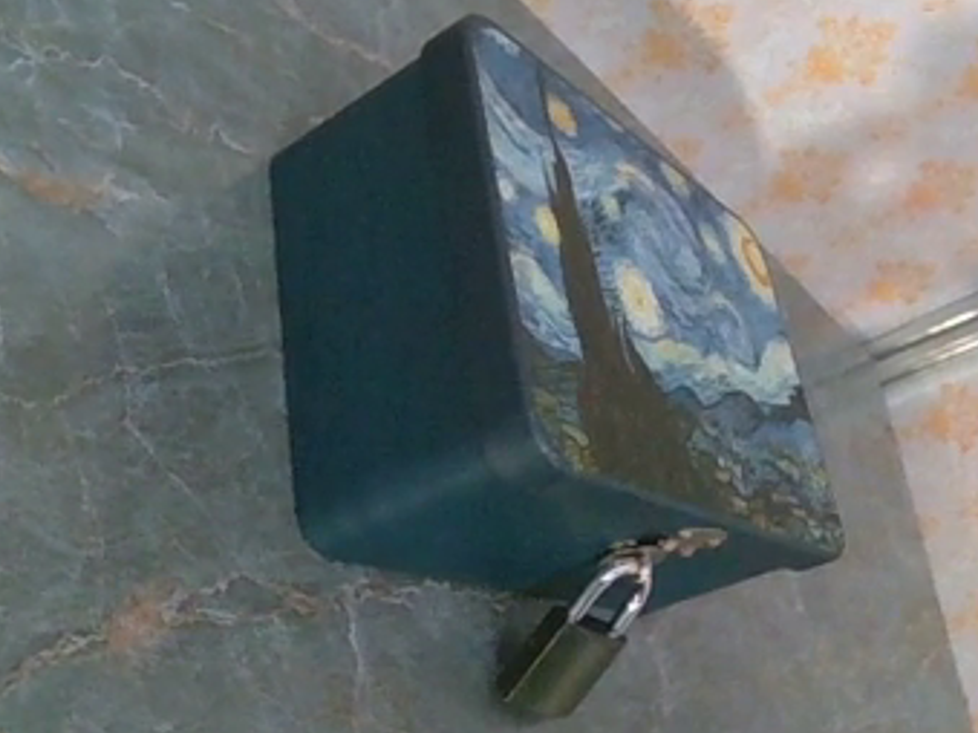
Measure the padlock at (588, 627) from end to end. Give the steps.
Real size ≈ 5.6 cm
Edge pixels: (521, 711), (650, 552)
Apparent size = √((650 - 521)² + (711 - 552)²) = 205 px
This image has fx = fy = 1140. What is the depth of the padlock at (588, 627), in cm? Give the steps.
Distance = focal length × real size / apparent size = 1140 × 5.6 / 205 = 31.1 cm
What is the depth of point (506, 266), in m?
0.255
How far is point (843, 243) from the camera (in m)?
0.751
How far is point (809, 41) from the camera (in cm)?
60.6
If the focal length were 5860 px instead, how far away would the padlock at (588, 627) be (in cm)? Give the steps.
Distance = focal length × real size / apparent size = 5860 × 5.6 / 205 = 160.1 cm
